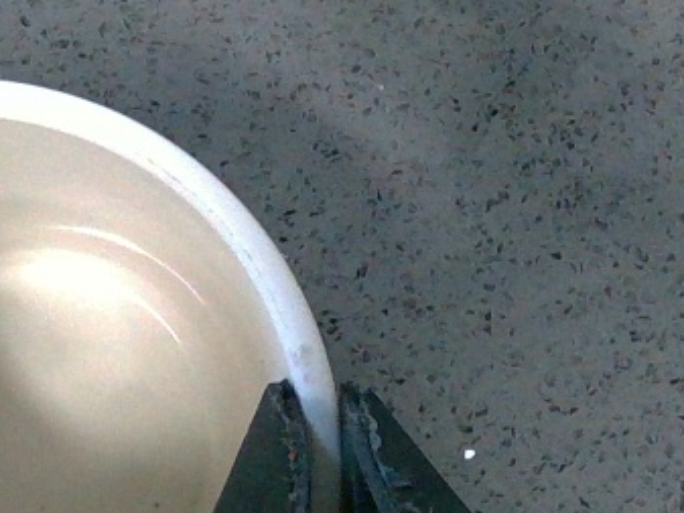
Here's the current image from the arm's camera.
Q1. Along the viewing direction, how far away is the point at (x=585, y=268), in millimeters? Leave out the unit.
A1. 212

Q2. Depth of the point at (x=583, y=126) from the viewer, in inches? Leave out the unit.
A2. 8.7

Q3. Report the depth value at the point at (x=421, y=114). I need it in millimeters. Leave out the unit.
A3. 211

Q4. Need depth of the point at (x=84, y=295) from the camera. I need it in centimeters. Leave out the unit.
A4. 15.6

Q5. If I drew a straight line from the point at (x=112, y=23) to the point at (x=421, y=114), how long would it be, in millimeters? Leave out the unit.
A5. 82

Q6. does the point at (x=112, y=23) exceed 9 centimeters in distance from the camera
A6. yes

